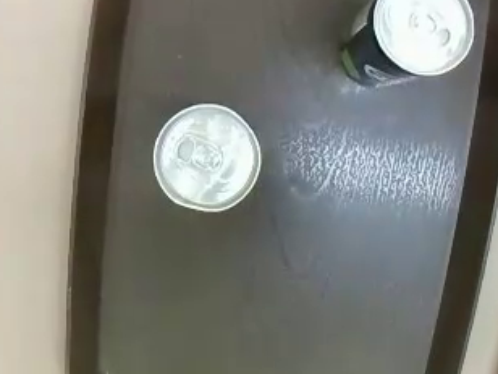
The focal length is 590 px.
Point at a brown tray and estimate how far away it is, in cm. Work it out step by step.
Position in the image: (314, 303)
Opposite edges: (80, 145), (496, 197)
Span in pixels = sqrt((496 - 80)^2 + (197 - 145)^2) = 419 px
Physical span ≈ 28.5 cm
Depth = focal length * physical span / span in pixels = 590 * 28.5 / 419 = 40.1 cm
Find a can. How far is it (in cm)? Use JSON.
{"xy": [414, 31], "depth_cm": 26.5}
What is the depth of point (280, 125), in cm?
38.9
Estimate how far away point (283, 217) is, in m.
0.41
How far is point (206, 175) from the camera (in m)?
0.28
